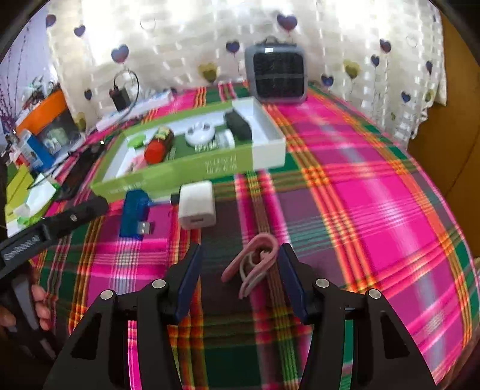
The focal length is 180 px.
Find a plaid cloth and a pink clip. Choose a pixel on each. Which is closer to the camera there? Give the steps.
Plaid cloth: at (359, 211), depth ~ 15.4 cm
Pink clip: at (264, 245), depth ~ 13.2 cm
Compare the depths: 13.2 < 15.4
Closer: pink clip
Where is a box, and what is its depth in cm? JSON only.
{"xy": [162, 179], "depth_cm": 19.0}
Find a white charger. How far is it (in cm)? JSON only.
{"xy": [197, 213], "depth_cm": 15.2}
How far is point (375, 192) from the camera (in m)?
0.165
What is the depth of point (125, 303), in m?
0.062
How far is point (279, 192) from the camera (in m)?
0.182
